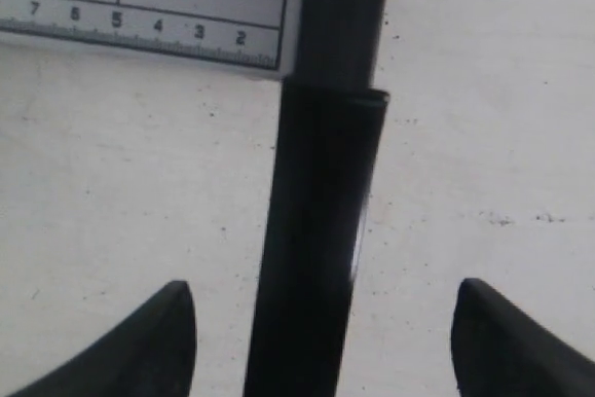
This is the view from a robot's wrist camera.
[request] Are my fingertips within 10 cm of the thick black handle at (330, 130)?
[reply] Yes
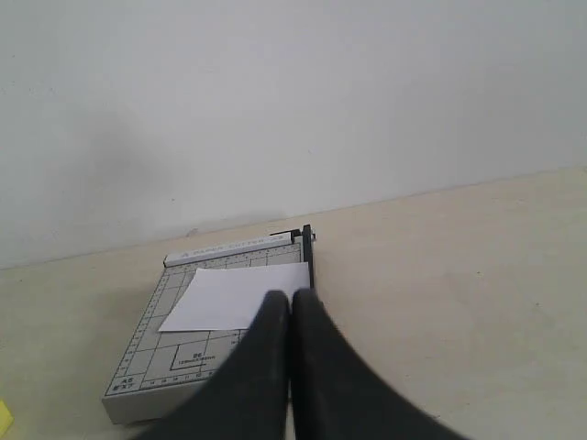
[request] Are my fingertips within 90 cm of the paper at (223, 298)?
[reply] Yes
